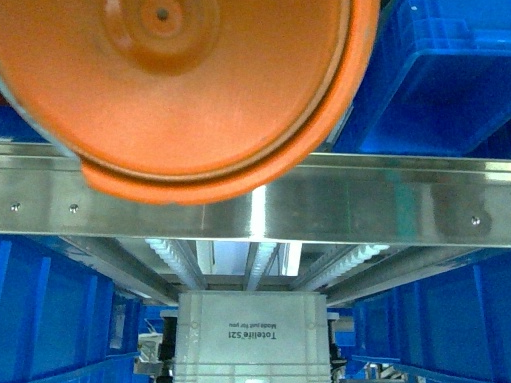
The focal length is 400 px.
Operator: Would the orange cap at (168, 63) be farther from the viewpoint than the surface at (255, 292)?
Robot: no
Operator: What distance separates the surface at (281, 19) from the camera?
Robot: The range from the camera to the surface at (281, 19) is 7.7 centimetres.
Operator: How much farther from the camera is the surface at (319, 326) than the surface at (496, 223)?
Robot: Relative to the camera, the surface at (319, 326) is deeper than the surface at (496, 223) by 60.7 centimetres.
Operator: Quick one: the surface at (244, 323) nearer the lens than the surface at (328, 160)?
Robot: no
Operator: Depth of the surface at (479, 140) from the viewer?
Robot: Along the camera's viewing axis, the surface at (479, 140) is 102.4 centimetres out.
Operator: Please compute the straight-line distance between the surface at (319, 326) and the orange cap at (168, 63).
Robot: Taking depth into account, the surface at (319, 326) and the orange cap at (168, 63) are 102.3 centimetres apart.
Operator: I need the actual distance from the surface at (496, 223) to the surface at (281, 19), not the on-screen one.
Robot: The distance of the surface at (496, 223) from the surface at (281, 19) is about 41.9 centimetres.
